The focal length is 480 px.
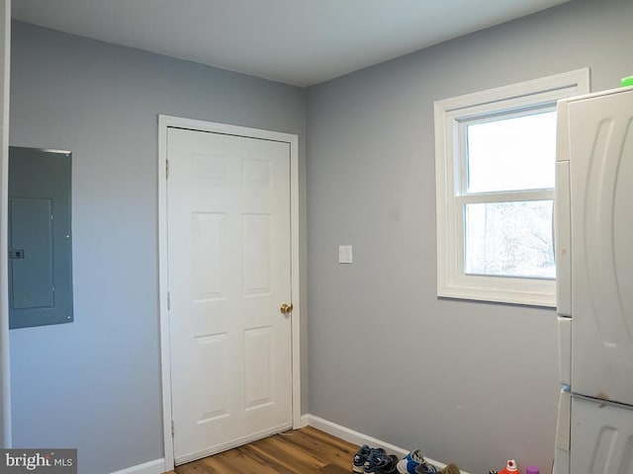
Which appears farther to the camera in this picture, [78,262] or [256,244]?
[256,244]

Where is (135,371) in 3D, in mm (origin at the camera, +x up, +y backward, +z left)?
(-762, -2684, 1018)

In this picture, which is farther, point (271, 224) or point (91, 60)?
point (271, 224)

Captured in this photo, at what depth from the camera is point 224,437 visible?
3.04 metres

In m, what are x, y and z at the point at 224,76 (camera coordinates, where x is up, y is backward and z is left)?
(1.03, -3.05, 0.59)

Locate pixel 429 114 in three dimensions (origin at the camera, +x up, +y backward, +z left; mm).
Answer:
(697, -2691, -641)

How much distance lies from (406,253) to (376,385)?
0.88 meters

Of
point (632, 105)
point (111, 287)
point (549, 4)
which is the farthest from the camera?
point (111, 287)

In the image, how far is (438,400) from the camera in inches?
105

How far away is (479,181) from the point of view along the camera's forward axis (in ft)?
8.43

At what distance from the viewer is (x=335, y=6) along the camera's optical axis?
7.22 feet

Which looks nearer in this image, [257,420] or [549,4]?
[549,4]

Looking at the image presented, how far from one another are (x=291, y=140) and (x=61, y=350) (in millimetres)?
1945

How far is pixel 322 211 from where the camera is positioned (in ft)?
11.0

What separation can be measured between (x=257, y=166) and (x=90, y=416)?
70.0 inches

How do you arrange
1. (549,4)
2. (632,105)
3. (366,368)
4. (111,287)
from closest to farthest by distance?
(632,105)
(549,4)
(111,287)
(366,368)

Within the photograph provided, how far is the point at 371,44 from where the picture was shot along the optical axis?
8.73 ft

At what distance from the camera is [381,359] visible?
2977 mm

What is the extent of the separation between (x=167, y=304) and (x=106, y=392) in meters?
0.56

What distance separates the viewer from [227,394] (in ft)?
10.1

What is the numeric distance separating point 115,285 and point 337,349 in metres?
1.49

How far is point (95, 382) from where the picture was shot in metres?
2.54

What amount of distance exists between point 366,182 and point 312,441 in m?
1.76
